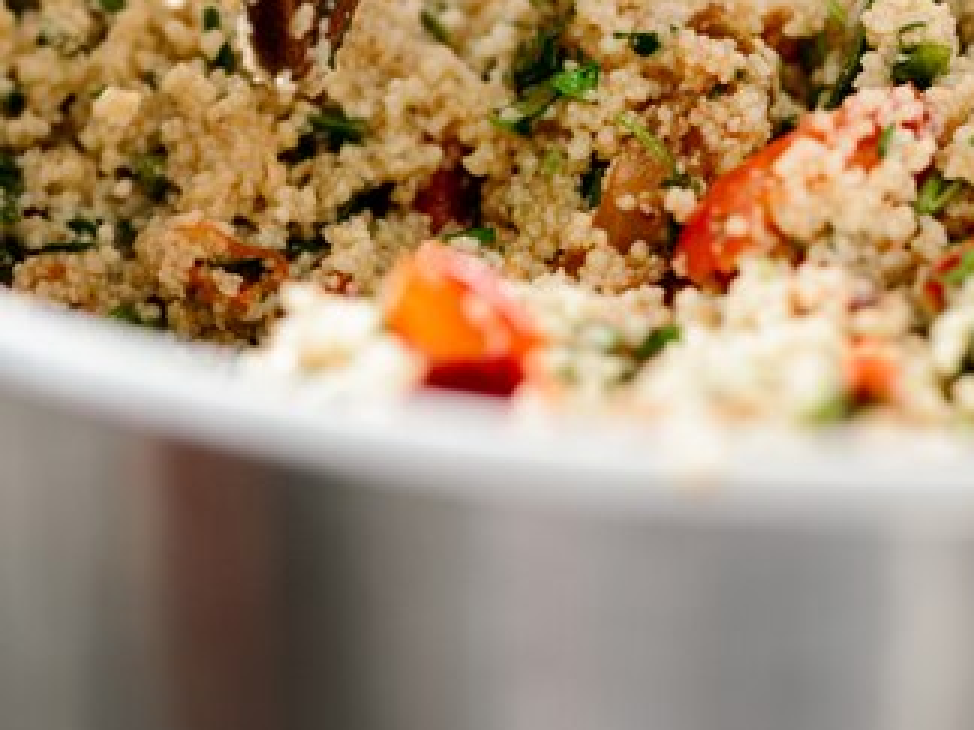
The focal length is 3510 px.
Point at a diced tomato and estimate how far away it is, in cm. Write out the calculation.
Pixel: (756, 184)
Endpoints: (674, 265), (912, 88)
Size in the image = √((912 - 674)² + (265 - 88)²) = 297 px
Real size ≈ 4.2 cm
Depth = focal length × real size / size in the image = 3510 × 4.2 / 297 = 49.6 cm
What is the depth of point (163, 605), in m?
0.40
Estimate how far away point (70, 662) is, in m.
0.41
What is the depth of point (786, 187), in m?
0.50
